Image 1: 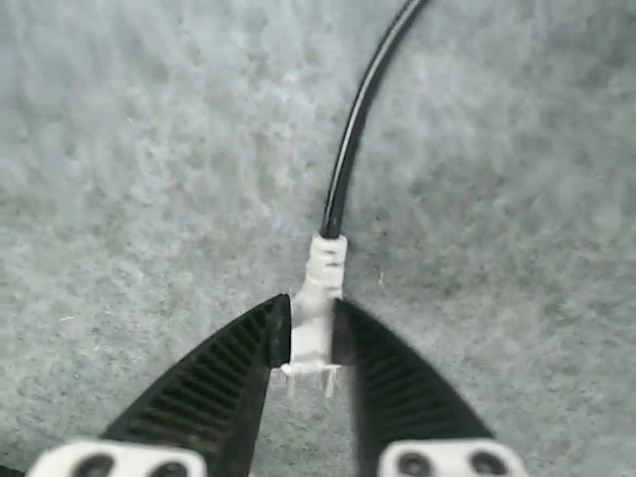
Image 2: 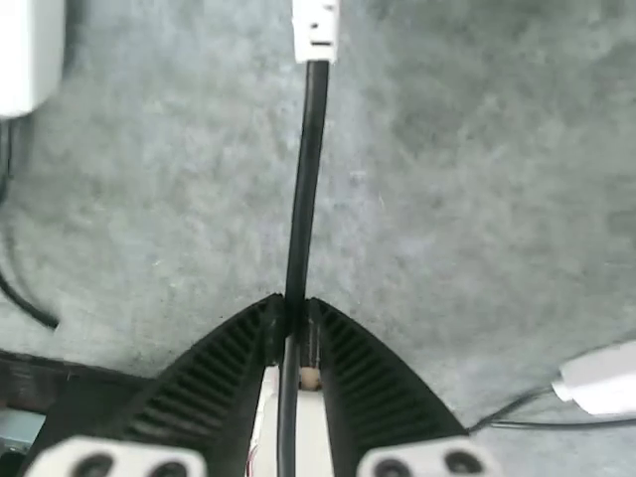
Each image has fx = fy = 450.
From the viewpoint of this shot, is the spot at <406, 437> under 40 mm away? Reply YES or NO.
NO.
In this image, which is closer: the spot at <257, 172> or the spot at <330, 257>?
Going with the spot at <257, 172>.
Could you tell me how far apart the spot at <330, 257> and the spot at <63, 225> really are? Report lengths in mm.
Around 107 mm.
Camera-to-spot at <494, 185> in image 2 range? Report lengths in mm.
It's about 160 mm away.
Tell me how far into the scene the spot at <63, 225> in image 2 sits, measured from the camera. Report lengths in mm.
Roughly 179 mm from the viewpoint.
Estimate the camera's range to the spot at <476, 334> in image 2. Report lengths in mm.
Roughly 217 mm.
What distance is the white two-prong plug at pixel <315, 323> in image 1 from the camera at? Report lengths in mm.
123 mm from the camera.
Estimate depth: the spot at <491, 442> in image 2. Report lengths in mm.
Maybe 291 mm.
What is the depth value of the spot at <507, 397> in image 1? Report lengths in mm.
Around 150 mm.
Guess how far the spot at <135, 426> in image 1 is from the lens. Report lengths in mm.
80 mm, roughly.
